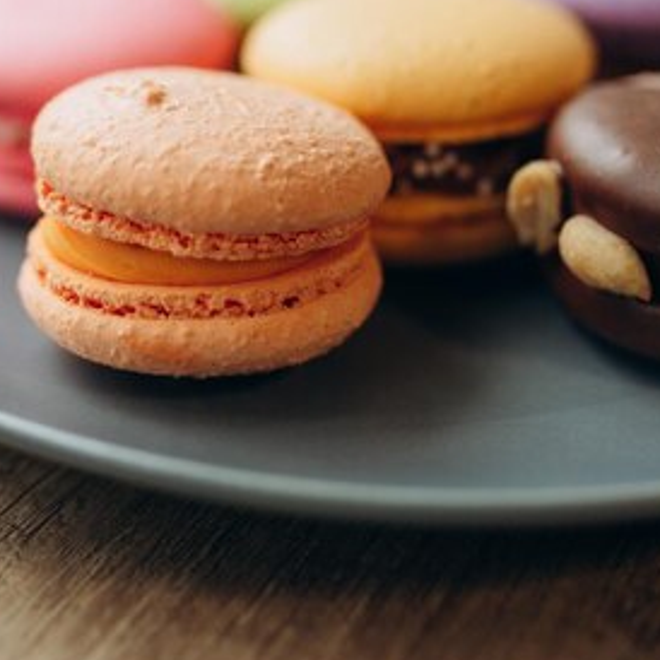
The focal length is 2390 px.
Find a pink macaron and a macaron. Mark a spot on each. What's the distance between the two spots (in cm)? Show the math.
Pink macaron: at (44, 56), depth ≈ 34.3 cm
Macaron: at (198, 222), depth ≈ 28.9 cm
Difference in the image plane ≈ 3.2 cm
Depth difference = 34.3 - 28.9 = 5.4 cm
Total distance = √(difference in the image plane² + depth difference²) = √(3.2² + 5.4²) = 6.3 cm
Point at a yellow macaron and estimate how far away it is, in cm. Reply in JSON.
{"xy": [432, 92], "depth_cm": 33.2}
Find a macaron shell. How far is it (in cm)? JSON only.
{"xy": [203, 321], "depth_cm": 29.2}
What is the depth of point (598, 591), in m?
0.27
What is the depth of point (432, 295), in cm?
32.6
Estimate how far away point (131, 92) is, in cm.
30.5
